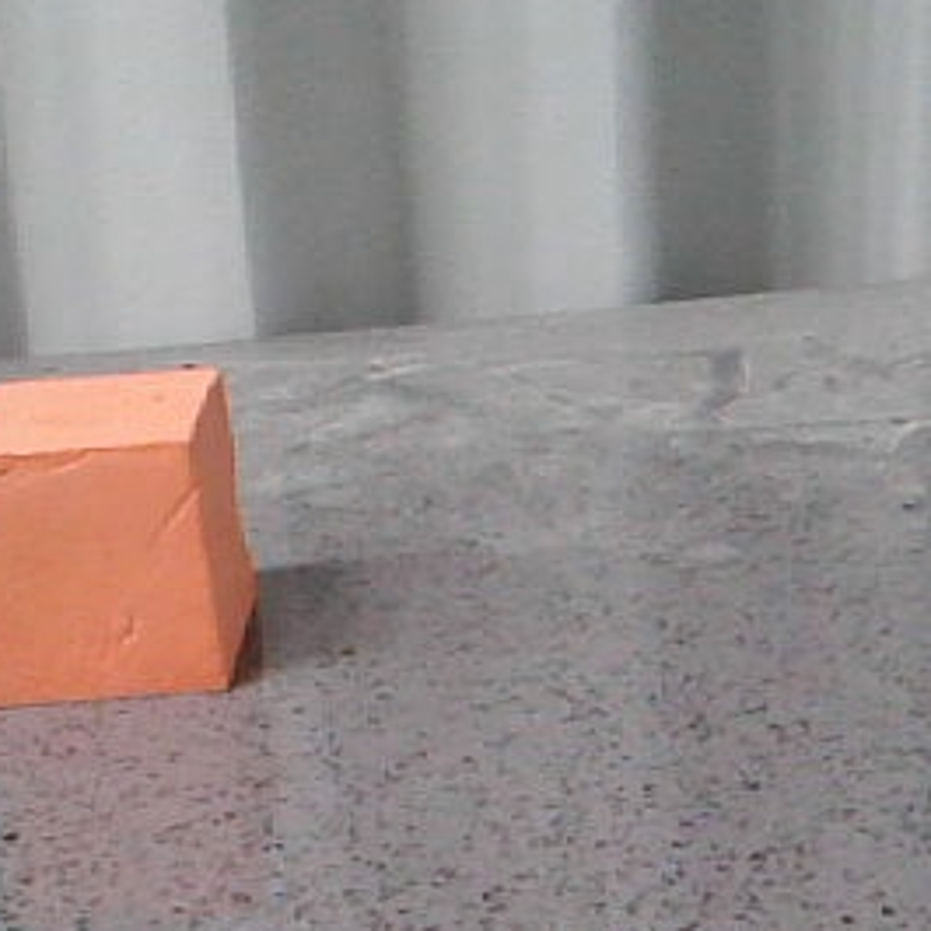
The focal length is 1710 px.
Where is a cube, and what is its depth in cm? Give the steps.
Pixel: (85, 491)
Edge pixels: (76, 380), (105, 693)
Apparent span = √((105 − 76)² + (693 − 380)²) = 314 px
Actual span ≈ 7.4 cm
Depth = focal length × actual span ÷ apparent span = 1710 × 7.4 ÷ 314 = 40.3 cm
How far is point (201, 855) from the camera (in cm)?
33.4
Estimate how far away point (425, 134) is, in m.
0.659
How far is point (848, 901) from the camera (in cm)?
29.3
